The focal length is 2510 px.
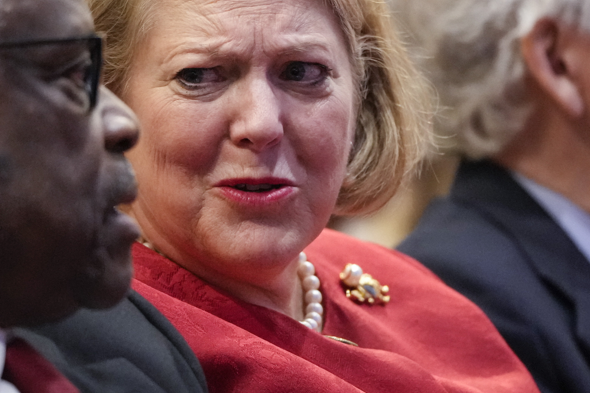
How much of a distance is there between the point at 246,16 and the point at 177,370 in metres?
0.62

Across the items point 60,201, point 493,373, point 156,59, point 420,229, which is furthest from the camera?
point 420,229

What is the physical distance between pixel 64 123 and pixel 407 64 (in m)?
1.77

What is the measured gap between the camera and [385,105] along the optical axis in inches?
154

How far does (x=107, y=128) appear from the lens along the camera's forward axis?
2.49 m

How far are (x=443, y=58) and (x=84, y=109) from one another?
290 cm

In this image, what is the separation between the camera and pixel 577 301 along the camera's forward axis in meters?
4.59

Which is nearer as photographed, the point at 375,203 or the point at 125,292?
the point at 125,292

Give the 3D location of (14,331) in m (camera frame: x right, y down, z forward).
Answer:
(-0.29, 0.14, 2.58)

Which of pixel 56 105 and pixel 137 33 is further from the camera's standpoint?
pixel 137 33

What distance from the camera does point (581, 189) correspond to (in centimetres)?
497

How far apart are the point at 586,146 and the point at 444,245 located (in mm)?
489

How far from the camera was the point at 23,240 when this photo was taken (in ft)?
7.53

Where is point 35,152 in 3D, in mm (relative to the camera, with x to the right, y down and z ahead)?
(-237, -40, 2296)

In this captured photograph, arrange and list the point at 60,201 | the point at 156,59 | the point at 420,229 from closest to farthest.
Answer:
the point at 60,201
the point at 156,59
the point at 420,229

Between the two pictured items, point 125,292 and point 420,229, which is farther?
point 420,229

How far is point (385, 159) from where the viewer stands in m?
3.89

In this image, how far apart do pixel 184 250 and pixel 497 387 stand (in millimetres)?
678

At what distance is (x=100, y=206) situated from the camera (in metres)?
2.41

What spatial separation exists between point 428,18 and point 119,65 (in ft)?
5.80

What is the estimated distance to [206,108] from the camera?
334 cm

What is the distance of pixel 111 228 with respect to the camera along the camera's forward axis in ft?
8.05

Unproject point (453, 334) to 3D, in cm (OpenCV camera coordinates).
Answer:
(25, 22, 404)
